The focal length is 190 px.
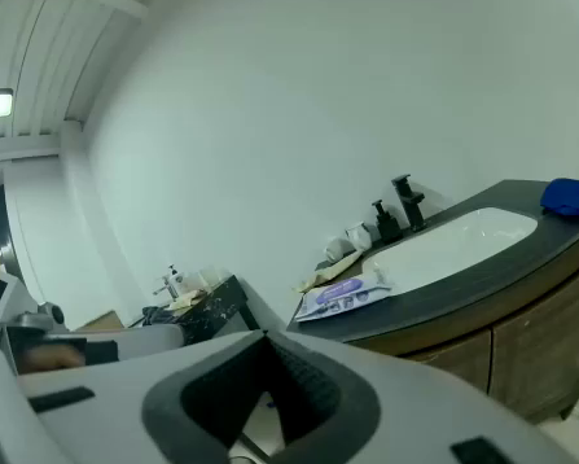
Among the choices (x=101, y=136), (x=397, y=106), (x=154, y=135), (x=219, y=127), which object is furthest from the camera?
(x=101, y=136)

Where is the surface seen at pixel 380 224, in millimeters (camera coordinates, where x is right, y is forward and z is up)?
(309, 647, 25)

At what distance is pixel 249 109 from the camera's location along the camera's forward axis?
0.761m

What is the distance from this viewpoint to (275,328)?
36.64 inches

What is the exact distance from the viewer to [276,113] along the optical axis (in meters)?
0.731

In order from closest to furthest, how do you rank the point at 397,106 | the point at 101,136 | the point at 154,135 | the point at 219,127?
1. the point at 397,106
2. the point at 219,127
3. the point at 154,135
4. the point at 101,136

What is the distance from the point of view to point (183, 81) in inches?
32.60

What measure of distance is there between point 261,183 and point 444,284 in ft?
2.337

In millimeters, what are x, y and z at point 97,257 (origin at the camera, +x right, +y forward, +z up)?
(-1613, 1193, -204)

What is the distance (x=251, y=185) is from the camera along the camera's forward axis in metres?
0.826

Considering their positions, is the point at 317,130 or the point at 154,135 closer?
the point at 317,130

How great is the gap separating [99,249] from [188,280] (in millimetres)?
1010

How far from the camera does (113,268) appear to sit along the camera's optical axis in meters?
1.193

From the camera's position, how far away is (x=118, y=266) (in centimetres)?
122.8

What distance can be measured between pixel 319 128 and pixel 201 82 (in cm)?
67.5

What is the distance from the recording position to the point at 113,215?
1.233 meters

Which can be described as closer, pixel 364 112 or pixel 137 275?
pixel 364 112

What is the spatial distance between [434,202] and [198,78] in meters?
1.201

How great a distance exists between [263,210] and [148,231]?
34.52 inches

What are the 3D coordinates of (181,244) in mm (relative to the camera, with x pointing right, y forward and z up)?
(-617, 1020, -69)

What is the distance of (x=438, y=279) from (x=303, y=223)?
52.6 centimetres

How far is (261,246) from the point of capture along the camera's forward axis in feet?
2.844

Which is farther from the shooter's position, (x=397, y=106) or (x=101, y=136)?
(x=101, y=136)
